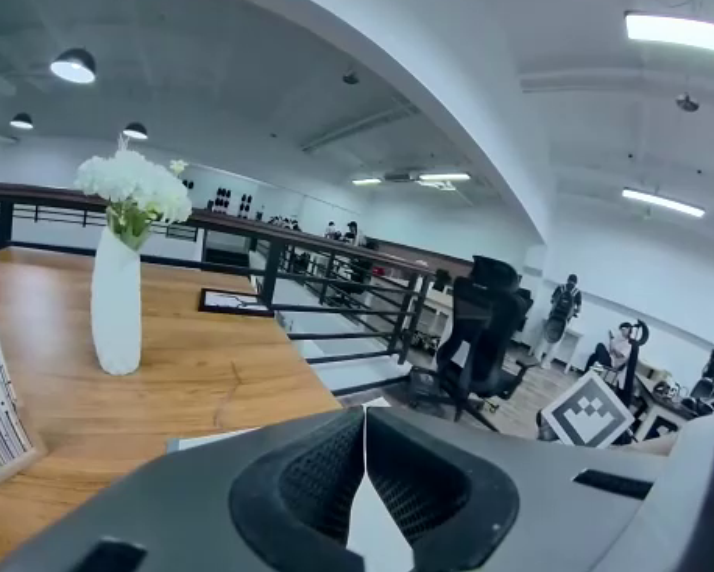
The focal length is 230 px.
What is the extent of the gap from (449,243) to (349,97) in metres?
3.492

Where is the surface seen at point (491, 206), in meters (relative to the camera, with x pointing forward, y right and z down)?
(4.485, 2.849, -1.714)

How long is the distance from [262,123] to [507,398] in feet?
21.003

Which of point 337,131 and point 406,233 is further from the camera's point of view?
point 406,233

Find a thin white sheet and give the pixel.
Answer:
(374, 526)

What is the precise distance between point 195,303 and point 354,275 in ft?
9.527

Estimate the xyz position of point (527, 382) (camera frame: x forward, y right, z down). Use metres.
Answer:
(2.543, 2.242, 1.258)

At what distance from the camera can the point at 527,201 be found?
272.3 cm

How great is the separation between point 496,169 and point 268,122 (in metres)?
4.928

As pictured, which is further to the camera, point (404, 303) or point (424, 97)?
point (404, 303)

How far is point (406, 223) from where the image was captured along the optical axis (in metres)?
5.438

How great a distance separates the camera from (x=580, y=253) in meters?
3.385

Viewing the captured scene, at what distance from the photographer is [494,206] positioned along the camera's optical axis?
4446 mm

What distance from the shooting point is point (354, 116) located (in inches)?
153.55

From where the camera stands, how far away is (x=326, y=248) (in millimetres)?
1286

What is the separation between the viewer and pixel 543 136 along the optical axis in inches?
103.64

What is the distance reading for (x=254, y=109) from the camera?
4110mm

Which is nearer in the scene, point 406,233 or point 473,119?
point 473,119
